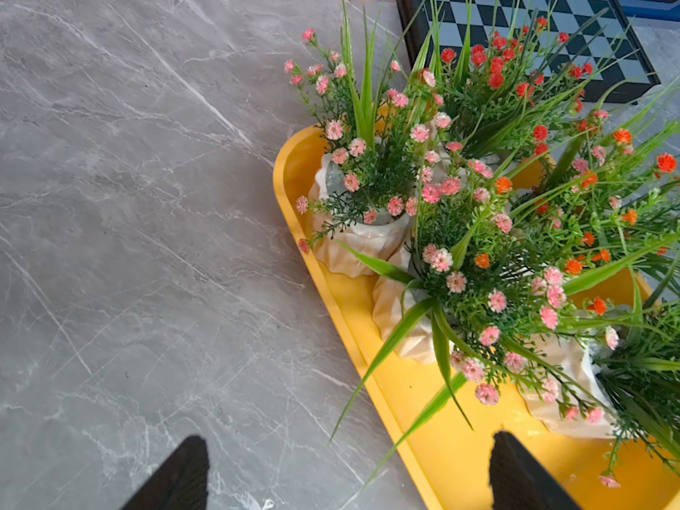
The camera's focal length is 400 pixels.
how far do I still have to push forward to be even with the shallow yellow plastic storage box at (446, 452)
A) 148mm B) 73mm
A
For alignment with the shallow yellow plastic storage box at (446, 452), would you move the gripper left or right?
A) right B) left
A
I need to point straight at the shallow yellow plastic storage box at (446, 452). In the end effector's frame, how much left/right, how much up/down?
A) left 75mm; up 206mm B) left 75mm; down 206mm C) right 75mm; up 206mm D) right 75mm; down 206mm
D
